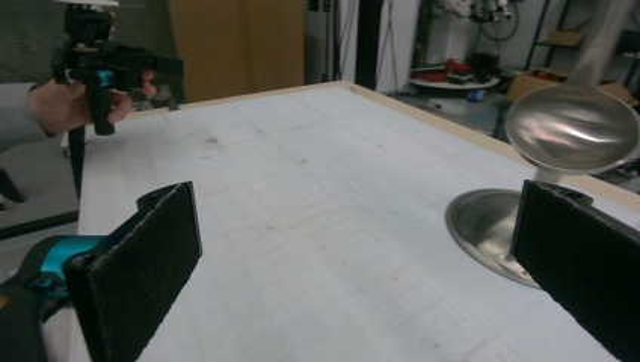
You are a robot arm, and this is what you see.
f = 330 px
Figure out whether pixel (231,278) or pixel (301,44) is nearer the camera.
pixel (231,278)

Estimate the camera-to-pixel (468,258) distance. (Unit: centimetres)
approx. 28.2 cm

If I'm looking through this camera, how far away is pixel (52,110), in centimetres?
approx. 40.6 cm

